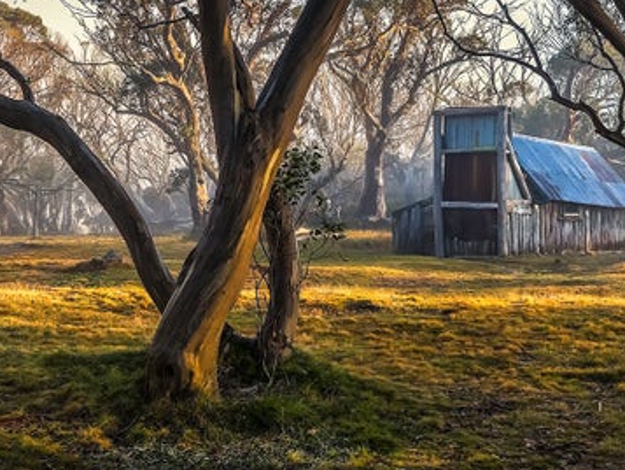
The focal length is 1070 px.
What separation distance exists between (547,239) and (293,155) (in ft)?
69.9

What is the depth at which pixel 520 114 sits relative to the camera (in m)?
55.2

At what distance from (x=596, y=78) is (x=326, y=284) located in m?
36.5

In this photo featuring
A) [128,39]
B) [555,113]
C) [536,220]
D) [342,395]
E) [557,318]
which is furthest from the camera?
[555,113]

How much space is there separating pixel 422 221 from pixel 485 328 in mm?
16532

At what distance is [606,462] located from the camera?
735cm

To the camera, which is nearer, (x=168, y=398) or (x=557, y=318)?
(x=168, y=398)

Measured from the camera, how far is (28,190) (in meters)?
56.0

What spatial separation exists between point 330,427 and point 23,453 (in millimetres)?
2021

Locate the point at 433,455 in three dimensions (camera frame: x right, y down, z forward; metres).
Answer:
(0.86, 1.56, 7.65)

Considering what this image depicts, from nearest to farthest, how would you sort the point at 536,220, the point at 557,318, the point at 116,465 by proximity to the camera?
the point at 116,465
the point at 557,318
the point at 536,220

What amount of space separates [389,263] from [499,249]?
3954mm

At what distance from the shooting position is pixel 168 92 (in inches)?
1539

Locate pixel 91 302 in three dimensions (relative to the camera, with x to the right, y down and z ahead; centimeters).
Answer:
(-275, 89, 1529)

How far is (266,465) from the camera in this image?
23.8 feet

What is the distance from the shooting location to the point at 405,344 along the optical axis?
12.1m

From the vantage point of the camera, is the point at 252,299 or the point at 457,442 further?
the point at 252,299

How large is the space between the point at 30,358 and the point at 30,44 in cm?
3180

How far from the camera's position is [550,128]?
55.0 metres

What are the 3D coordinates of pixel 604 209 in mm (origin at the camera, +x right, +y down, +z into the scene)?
(8994, -800, 32404)

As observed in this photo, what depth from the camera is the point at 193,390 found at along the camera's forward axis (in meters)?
8.30

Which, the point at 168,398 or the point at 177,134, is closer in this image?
the point at 168,398

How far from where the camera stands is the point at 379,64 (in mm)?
38359
